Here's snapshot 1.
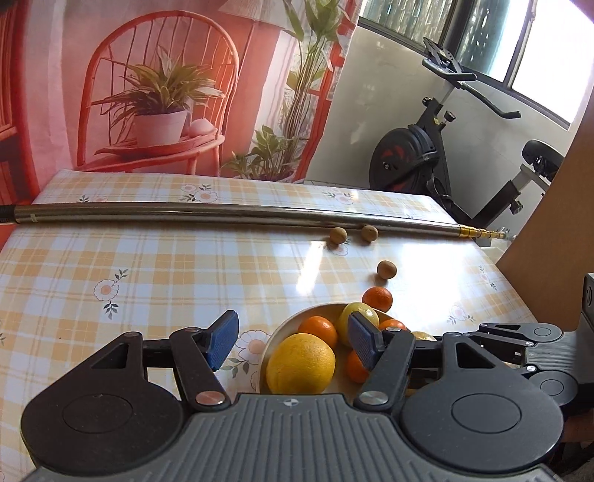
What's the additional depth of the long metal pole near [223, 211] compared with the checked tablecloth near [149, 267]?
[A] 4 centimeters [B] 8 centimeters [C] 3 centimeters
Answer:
[B]
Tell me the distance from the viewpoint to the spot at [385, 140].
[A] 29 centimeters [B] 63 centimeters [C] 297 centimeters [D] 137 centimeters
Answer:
[D]
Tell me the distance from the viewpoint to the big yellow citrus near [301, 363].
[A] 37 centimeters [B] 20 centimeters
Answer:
[B]
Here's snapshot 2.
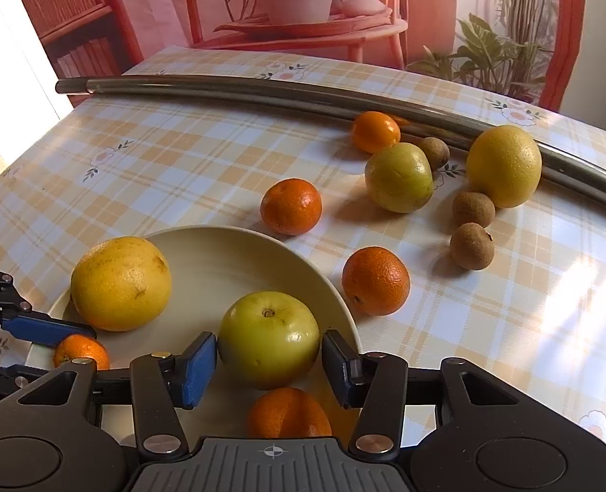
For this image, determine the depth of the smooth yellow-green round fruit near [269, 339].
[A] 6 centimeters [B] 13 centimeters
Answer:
[B]
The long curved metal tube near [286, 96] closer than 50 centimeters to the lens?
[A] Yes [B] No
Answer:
[A]
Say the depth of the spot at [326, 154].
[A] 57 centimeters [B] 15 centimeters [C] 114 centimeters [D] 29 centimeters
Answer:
[D]
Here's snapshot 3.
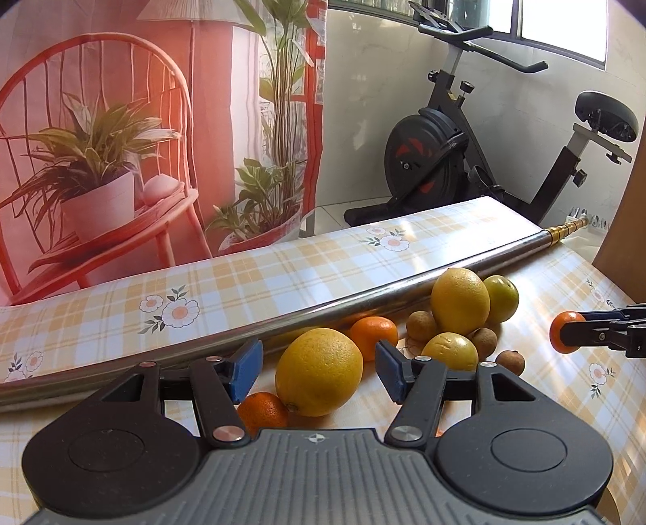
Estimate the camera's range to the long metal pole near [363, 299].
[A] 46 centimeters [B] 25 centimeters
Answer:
[B]
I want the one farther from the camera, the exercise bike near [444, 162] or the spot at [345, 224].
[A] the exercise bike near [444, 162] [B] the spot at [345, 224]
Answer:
[B]
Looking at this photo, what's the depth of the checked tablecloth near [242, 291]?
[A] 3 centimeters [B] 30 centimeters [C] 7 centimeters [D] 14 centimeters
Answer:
[B]
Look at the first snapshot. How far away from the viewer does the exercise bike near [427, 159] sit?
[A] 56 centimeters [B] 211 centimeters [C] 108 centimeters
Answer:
[C]
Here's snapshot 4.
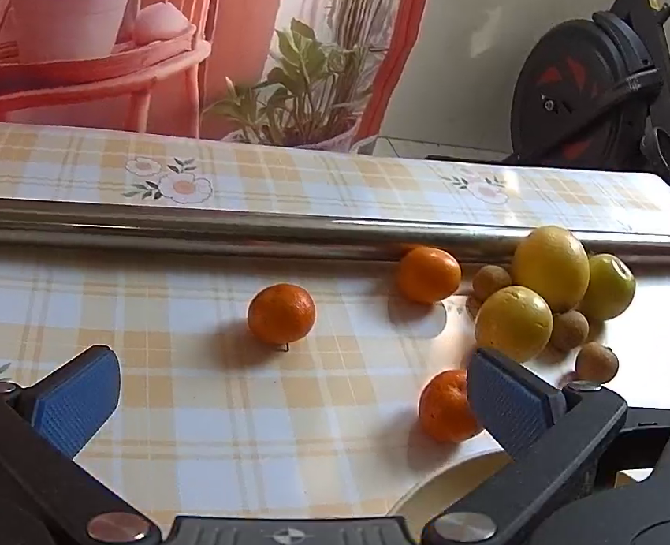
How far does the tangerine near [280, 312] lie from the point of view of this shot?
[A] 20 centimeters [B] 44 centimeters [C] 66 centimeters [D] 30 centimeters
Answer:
[D]
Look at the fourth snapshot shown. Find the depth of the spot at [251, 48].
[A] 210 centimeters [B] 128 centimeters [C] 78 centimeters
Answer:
[C]
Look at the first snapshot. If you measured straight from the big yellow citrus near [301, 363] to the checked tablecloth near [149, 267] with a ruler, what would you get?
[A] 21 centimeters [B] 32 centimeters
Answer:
[A]
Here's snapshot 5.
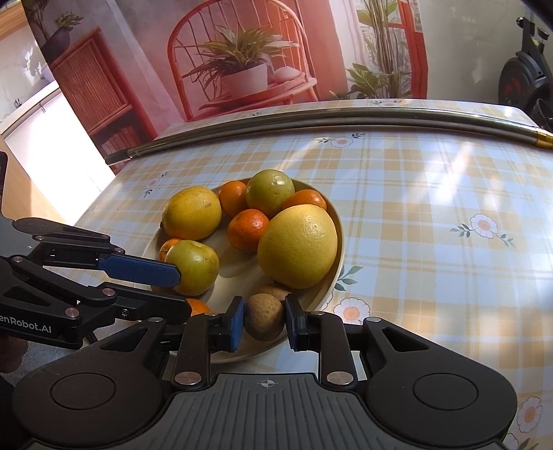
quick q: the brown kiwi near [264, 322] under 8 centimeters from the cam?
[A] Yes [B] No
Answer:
[B]
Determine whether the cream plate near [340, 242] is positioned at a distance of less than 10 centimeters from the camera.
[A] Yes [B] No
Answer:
[B]
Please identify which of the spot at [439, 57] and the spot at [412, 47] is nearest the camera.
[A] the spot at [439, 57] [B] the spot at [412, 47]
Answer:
[B]
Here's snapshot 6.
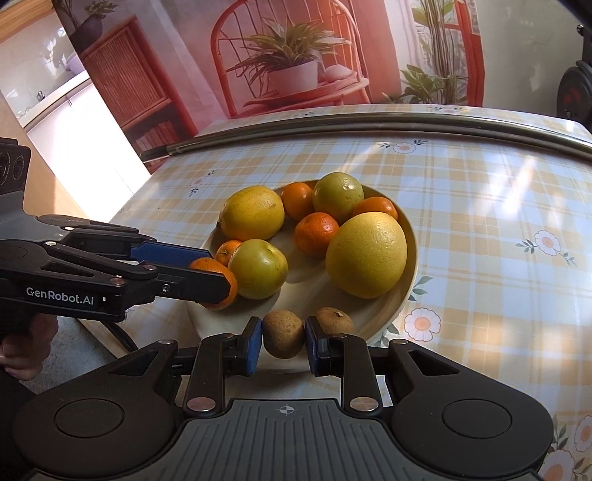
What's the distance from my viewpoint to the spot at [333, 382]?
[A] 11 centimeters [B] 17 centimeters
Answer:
[B]
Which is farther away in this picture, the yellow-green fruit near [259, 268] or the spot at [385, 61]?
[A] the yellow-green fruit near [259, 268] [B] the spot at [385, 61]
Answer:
[B]
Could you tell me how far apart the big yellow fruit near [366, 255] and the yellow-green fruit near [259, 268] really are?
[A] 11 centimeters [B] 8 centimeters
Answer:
[B]
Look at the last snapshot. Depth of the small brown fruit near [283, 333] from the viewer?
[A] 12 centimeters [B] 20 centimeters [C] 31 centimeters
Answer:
[A]
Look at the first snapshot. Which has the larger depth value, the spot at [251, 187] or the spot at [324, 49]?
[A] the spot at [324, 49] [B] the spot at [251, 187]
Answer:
[A]
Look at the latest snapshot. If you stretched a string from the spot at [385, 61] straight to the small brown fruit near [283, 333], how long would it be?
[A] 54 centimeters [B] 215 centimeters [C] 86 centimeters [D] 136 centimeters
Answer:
[C]
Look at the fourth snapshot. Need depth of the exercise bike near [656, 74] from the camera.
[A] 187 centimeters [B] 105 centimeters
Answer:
[B]
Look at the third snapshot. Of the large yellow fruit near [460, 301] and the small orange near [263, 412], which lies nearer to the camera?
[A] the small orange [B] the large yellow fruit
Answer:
[A]
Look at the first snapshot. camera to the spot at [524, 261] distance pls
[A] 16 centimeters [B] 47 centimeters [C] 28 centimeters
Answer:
[B]
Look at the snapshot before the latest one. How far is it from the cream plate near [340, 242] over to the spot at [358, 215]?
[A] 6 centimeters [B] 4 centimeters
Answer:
[A]
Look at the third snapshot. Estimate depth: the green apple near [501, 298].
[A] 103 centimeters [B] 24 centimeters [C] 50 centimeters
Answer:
[B]
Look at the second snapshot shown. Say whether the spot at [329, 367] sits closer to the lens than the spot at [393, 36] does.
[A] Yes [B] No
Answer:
[A]
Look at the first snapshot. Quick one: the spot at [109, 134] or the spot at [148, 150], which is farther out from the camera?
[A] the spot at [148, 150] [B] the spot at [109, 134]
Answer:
[A]
